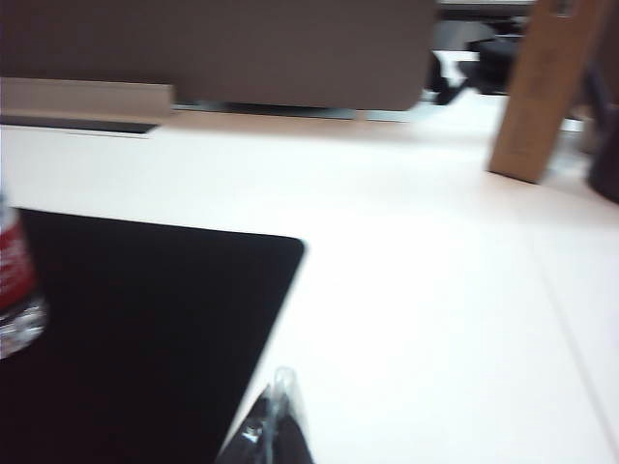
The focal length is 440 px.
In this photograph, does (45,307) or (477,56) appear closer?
(45,307)

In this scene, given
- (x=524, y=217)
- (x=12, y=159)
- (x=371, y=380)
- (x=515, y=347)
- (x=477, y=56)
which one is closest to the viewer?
(x=371, y=380)

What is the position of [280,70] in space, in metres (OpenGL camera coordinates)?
(-0.056, 0.258, -0.710)

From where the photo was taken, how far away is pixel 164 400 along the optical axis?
0.262 metres

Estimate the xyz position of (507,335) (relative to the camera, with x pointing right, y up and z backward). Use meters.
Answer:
(0.136, -0.074, -0.312)

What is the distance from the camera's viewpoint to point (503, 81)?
2.874 feet

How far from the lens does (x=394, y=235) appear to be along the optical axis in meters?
0.428

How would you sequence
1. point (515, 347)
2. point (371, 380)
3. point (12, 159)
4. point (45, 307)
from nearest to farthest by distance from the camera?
1. point (371, 380)
2. point (515, 347)
3. point (45, 307)
4. point (12, 159)

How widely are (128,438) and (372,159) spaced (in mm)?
448

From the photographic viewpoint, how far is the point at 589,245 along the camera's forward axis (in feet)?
1.360

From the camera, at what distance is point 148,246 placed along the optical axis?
1.326 ft

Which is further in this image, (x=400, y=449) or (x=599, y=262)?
(x=599, y=262)

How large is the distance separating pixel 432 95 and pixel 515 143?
38.3 cm

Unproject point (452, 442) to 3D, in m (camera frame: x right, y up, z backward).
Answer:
(0.075, -0.116, -0.242)

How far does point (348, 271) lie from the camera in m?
0.377

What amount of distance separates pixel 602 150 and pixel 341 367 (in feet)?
1.395

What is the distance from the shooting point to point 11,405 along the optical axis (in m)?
0.258

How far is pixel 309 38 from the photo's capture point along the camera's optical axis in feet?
2.216

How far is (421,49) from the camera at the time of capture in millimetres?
658

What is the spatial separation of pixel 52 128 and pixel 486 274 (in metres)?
0.682

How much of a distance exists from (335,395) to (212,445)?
0.075 m

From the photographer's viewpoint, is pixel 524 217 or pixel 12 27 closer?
pixel 524 217

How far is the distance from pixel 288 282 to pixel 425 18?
18.83 inches
